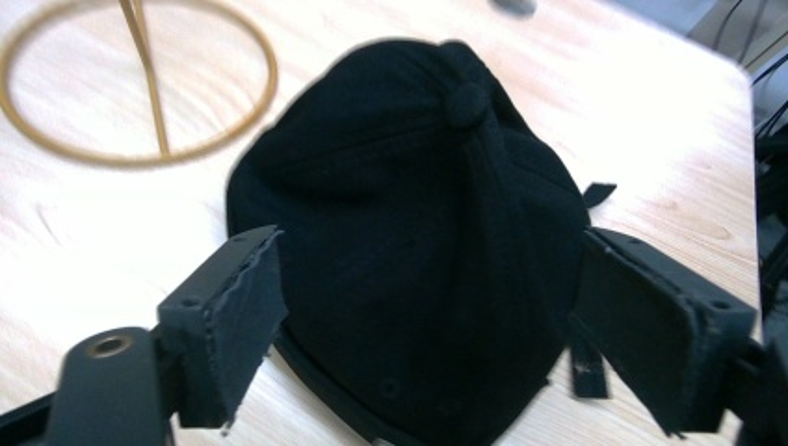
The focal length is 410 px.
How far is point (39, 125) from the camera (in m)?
0.226
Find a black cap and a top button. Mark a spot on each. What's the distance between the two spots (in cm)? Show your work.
Black cap: pixel (409, 183), depth: about 16.0 cm
Top button: pixel (467, 104), depth: about 14.2 cm
Difference across the image: about 3.2 cm
Depth difference = 16.0 - 14.2 = 1.8 cm
Straight-line distance = sqrt(difference across the image^2 + depth difference^2) = sqrt(3.2^2 + 1.8^2) = 3.7 cm
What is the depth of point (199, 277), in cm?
7.2
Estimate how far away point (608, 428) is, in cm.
20.2
